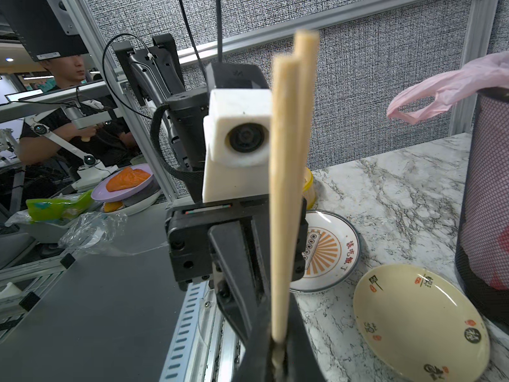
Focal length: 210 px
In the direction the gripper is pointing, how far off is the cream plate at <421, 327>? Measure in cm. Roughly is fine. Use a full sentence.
The forward offset of the cream plate at <421, 327> from the gripper's fingertips along the approach axis is 12 centimetres.

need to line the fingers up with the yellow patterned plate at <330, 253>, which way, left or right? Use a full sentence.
With respect to the fingers, the yellow patterned plate at <330, 253> is located on the right.

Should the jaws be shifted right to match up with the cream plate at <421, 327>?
yes

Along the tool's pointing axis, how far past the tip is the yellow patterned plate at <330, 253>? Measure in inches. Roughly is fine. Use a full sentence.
For the fingertips to be even with the yellow patterned plate at <330, 253>, the arm must advance 10 inches.

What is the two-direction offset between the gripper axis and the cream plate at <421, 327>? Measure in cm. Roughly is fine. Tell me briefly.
Go 19 centimetres right and 20 centimetres down.

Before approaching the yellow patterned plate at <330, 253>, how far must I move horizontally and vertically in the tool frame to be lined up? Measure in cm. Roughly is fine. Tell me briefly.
You'd move 10 centimetres right and 21 centimetres down.

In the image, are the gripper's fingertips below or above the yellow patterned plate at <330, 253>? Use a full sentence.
The gripper's fingertips appear below the yellow patterned plate at <330, 253> in the image.

